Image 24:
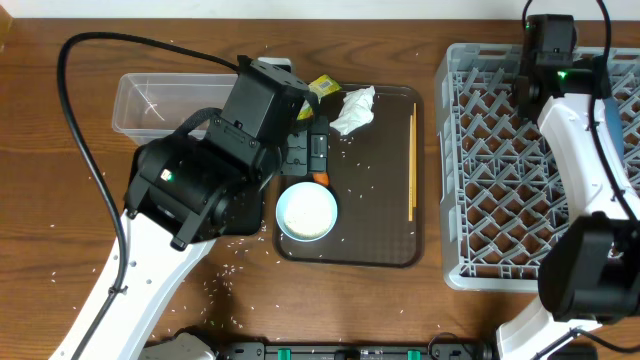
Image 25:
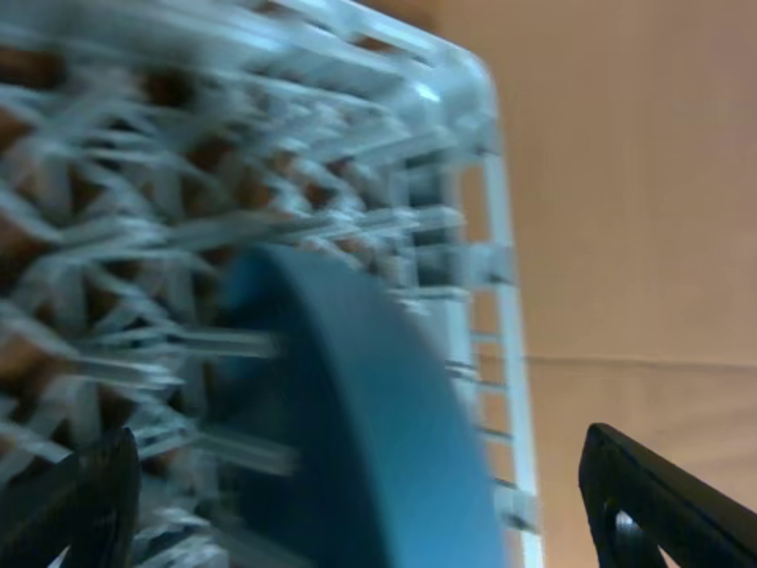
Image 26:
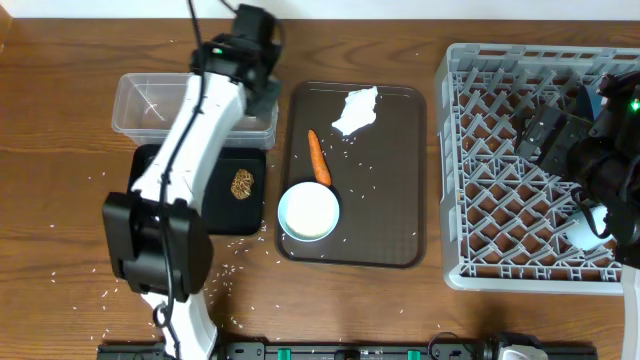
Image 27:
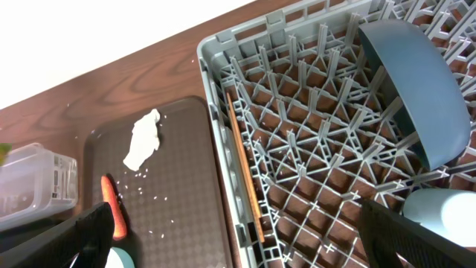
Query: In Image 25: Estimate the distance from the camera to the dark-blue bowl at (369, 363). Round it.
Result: 14 centimetres
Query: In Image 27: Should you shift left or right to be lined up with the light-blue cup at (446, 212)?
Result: Right
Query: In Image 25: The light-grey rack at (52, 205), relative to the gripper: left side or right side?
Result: Left
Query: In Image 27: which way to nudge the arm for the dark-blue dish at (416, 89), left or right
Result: Right
